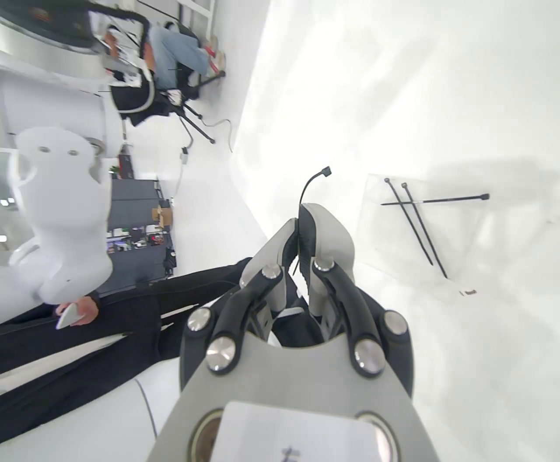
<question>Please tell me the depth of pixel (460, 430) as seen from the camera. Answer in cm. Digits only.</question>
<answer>18.3</answer>
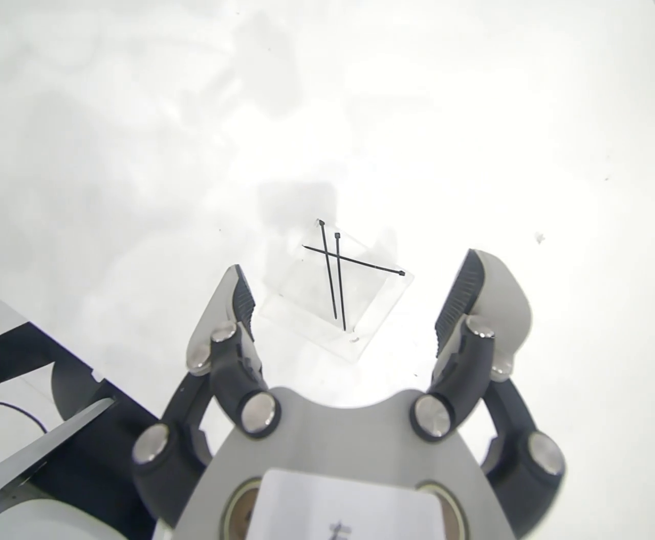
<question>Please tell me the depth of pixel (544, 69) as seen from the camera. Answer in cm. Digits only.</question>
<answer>19.5</answer>
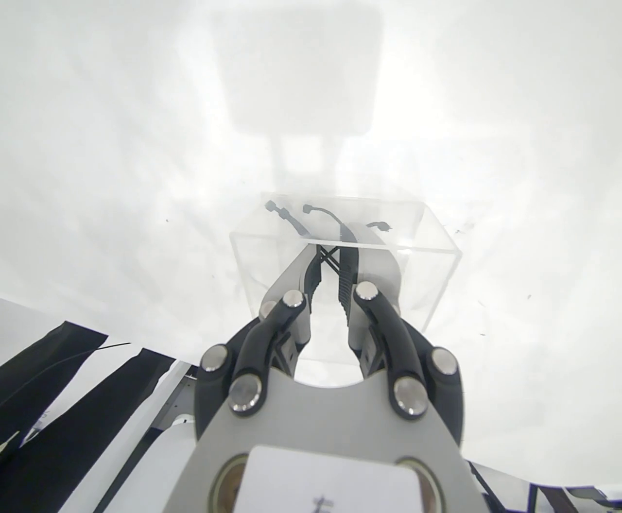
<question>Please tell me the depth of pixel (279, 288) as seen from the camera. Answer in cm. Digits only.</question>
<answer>9.2</answer>
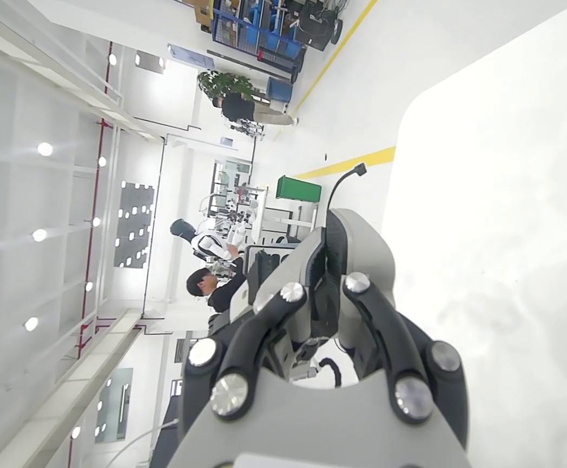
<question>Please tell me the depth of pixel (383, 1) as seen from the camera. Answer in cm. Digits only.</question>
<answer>181.0</answer>
